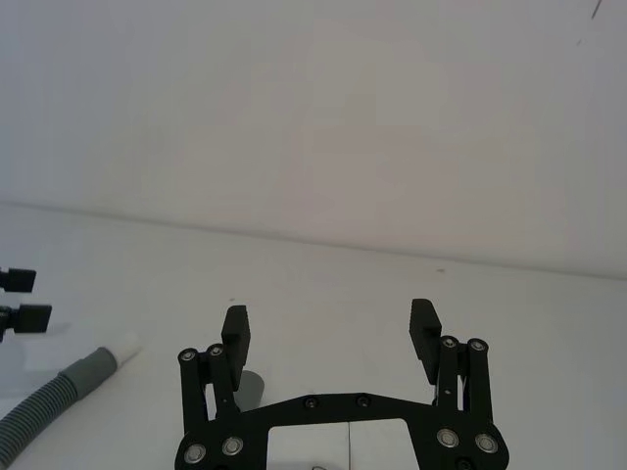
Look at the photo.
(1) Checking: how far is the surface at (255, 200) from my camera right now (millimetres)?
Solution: 634 mm.
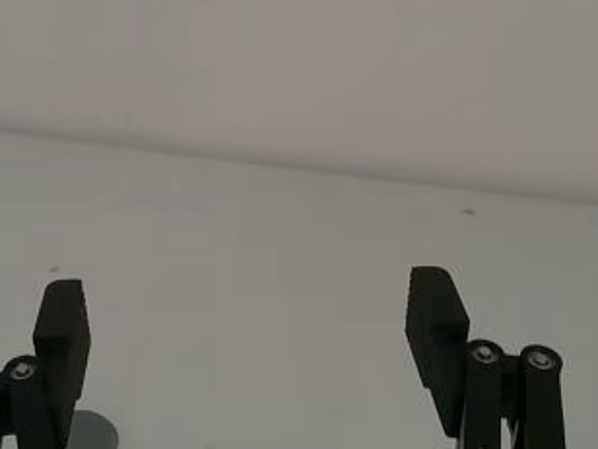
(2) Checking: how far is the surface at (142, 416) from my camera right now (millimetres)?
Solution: 384 mm.
